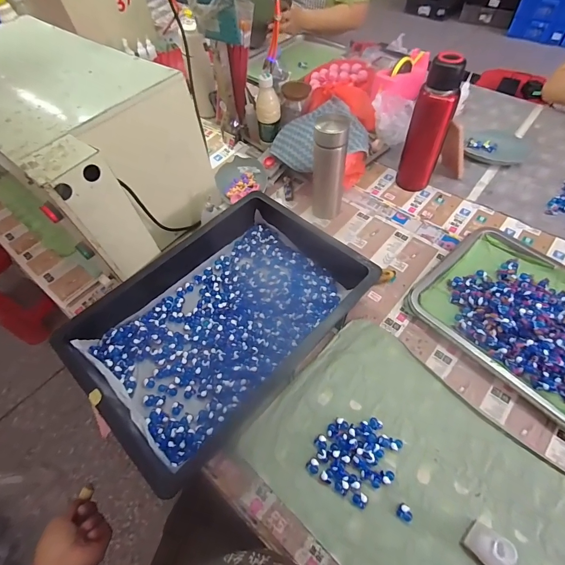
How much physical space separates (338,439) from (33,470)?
3.970 feet

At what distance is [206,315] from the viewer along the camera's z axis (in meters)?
0.621

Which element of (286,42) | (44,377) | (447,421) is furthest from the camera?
(44,377)

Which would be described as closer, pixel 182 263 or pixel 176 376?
pixel 176 376

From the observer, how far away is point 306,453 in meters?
0.489

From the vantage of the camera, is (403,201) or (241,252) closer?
(241,252)

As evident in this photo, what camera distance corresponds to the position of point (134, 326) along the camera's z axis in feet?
1.968

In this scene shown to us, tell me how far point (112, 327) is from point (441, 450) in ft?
1.837

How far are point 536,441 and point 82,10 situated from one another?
5.390 feet

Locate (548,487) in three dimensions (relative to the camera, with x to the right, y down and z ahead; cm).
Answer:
(35.7, 27.5, 45.4)

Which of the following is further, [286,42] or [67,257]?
[286,42]

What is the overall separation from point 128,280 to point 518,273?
70.1 centimetres

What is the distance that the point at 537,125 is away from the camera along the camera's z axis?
2.879ft

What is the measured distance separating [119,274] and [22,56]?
0.442m

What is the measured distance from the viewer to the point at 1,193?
0.877 m

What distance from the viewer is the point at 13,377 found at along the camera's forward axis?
54.88 inches

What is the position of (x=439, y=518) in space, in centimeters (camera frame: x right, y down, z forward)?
(20.5, 30.9, 44.3)

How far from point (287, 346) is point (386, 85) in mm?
712

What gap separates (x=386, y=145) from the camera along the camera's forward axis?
2.770ft

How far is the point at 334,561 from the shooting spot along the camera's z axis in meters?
0.424

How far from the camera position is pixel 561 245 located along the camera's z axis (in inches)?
26.64

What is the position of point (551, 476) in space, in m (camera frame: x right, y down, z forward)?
(0.367, 0.265, 0.461)

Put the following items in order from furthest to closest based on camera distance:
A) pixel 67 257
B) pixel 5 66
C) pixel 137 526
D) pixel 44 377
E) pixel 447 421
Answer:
pixel 44 377
pixel 137 526
pixel 67 257
pixel 5 66
pixel 447 421
